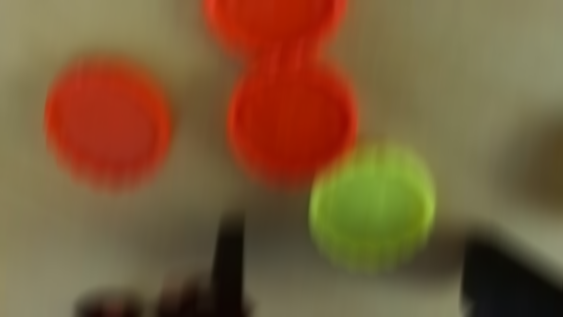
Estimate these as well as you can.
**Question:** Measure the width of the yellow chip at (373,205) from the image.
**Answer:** Measured across, the yellow chip at (373,205) comes to 3.2 centimeters.

